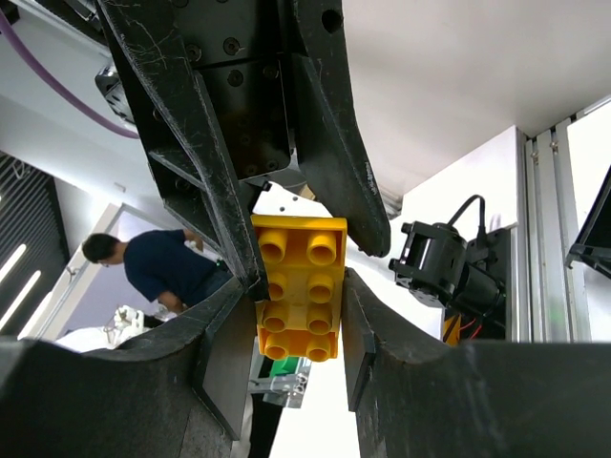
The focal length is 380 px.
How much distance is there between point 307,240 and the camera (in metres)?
0.12

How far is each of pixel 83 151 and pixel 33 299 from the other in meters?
1.26

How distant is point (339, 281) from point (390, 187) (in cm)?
70.2

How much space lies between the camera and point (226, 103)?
0.15 m

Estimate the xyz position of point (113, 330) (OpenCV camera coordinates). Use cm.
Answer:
(-61.3, 31.9, 113.5)

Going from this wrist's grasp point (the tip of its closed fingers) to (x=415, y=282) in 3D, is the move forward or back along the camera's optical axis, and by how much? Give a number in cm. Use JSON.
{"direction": "forward", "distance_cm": 27.5}

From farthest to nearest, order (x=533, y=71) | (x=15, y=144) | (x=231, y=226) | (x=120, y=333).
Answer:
(x=15, y=144)
(x=120, y=333)
(x=533, y=71)
(x=231, y=226)

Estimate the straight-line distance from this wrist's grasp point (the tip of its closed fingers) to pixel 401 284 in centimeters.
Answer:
33.2

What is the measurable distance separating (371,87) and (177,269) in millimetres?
1844

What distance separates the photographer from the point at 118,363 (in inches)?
1.77

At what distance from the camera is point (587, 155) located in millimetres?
460

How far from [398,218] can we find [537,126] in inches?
12.07

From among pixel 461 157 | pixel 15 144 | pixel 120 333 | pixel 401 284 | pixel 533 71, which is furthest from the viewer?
pixel 15 144

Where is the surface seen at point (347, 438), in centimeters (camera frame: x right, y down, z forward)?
(5.4, 34.4, 60.2)

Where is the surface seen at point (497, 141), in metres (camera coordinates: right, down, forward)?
(0.305, -0.140, 0.616)

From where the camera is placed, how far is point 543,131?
1.912 ft

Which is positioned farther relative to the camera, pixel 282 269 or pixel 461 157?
pixel 461 157

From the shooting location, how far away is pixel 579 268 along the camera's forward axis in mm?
405

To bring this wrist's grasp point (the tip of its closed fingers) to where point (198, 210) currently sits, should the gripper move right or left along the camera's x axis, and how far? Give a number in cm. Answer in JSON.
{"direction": "left", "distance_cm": 4.0}

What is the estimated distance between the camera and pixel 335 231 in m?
0.12

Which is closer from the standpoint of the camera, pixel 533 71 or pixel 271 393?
pixel 533 71

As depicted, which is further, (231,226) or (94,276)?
(94,276)

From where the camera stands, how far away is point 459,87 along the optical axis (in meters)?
0.57

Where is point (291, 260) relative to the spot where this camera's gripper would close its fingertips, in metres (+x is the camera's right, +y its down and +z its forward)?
(-0.001, -0.008, -0.024)

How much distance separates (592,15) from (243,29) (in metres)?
0.51

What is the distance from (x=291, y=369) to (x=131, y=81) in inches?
33.33

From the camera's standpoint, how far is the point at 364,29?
0.54 meters
